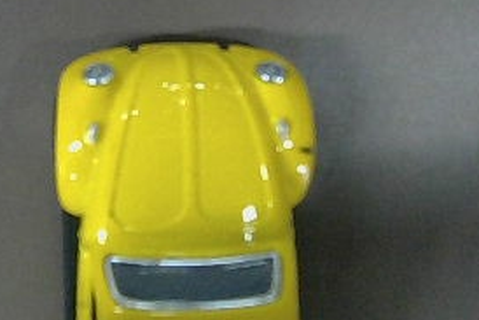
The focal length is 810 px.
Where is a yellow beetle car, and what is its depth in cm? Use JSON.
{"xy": [184, 140], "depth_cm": 14.0}
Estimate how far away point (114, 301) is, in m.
0.135
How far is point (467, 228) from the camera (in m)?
0.177
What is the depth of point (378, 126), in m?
0.173
